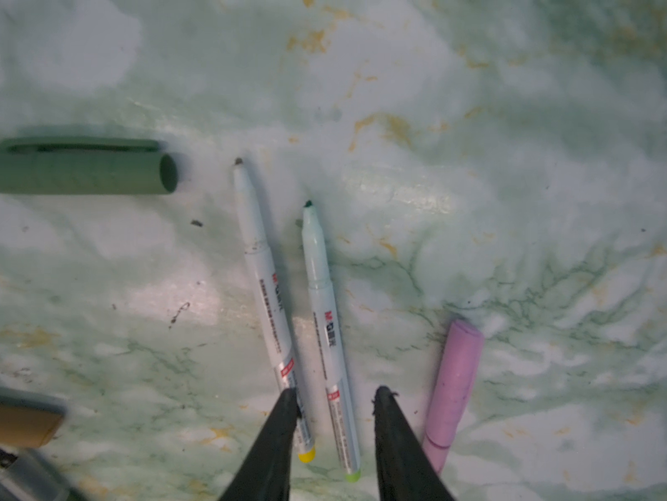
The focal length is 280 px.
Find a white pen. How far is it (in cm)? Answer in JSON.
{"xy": [251, 223], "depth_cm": 10.0}
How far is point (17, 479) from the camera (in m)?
0.127
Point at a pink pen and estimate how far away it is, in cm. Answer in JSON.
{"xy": [465, 338], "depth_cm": 11.5}
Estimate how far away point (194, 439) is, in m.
0.136
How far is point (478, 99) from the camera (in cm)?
9.9
